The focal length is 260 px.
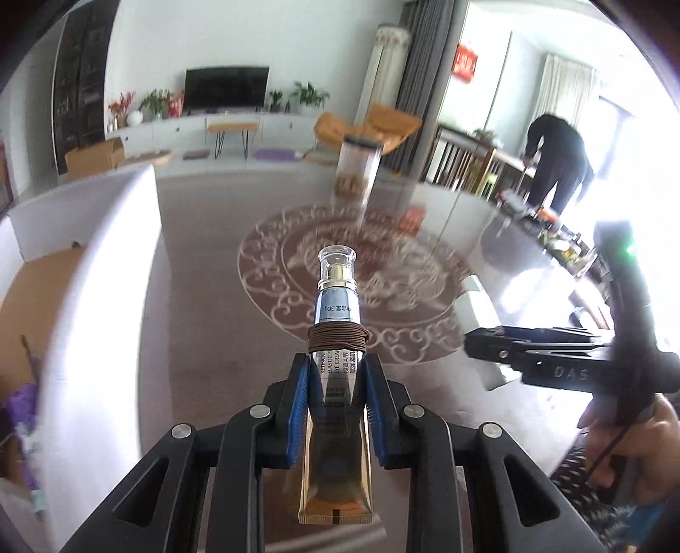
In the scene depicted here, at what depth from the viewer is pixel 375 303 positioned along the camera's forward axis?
0.287 m

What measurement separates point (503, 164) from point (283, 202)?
3.323 metres

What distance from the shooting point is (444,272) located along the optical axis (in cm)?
36.4

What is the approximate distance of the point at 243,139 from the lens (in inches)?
86.54

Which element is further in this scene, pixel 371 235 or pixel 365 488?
pixel 371 235

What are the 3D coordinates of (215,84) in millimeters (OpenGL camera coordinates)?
(-1210, 2164, -1837)

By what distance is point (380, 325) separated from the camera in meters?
0.263

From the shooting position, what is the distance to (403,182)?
0.660 metres

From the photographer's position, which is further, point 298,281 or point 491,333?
point 298,281

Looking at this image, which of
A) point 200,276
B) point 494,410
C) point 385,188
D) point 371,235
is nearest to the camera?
point 494,410

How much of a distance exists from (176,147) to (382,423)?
3.008 m

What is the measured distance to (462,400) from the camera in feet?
0.698

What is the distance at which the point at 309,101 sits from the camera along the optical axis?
2.246 meters

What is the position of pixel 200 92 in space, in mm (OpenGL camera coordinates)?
(-1369, 2086, -1842)

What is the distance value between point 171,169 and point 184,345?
2.359 m

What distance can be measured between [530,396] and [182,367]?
36.0 centimetres

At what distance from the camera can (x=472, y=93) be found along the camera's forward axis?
180.9 centimetres
